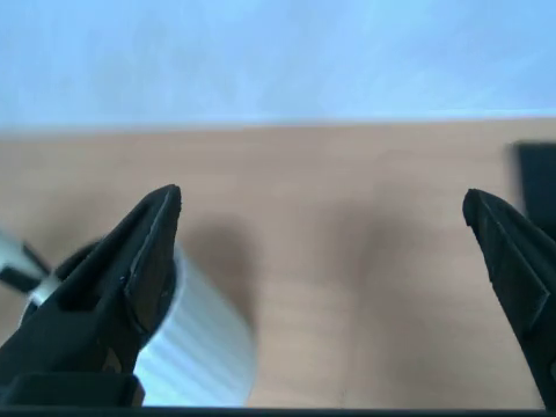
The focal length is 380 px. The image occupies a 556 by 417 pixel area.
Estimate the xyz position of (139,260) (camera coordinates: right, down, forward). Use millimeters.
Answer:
(-32, 12, 91)

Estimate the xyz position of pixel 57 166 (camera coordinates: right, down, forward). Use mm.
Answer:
(-508, -98, 902)

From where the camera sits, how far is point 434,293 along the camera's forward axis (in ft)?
1.519

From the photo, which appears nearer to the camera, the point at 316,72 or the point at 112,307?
the point at 112,307

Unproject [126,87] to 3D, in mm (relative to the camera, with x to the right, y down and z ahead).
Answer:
(-325, -261, 836)

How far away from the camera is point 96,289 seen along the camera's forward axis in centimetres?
8.4

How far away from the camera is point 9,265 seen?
0.914ft

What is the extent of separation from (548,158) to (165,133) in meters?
0.750

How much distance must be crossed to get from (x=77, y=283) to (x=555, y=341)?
0.336ft

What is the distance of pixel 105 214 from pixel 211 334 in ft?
1.510

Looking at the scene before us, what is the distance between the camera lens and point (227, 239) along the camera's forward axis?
60.8 centimetres

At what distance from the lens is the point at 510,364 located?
15.29 inches

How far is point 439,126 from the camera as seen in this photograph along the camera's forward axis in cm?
67.5

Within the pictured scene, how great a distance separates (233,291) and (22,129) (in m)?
0.874

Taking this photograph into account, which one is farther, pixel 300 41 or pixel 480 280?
pixel 300 41

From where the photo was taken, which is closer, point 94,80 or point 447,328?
point 447,328

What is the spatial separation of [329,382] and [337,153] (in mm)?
398

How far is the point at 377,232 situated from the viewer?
0.549 m

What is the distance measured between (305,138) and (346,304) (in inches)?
14.39

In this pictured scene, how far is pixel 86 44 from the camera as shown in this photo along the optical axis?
776 millimetres

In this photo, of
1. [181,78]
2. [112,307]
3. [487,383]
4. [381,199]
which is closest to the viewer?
[112,307]

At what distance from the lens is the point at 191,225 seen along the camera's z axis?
2.140 ft

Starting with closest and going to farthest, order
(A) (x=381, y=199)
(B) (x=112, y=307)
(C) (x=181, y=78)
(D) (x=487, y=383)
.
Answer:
(B) (x=112, y=307) < (D) (x=487, y=383) < (A) (x=381, y=199) < (C) (x=181, y=78)
